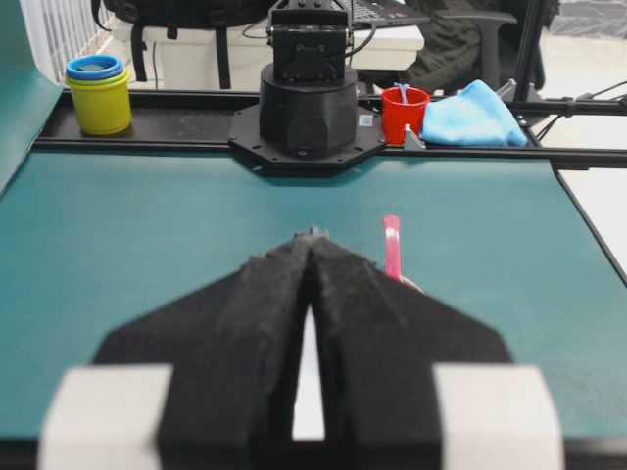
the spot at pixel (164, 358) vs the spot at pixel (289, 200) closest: The spot at pixel (164, 358)
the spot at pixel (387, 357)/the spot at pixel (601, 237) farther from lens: The spot at pixel (601, 237)
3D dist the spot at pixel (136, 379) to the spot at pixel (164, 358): 0.4 cm
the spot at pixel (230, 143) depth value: 74.4 cm
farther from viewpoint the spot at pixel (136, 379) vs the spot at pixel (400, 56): The spot at pixel (400, 56)
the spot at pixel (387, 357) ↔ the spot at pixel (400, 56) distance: 137.9 cm
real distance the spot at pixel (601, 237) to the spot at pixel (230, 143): 41.9 cm
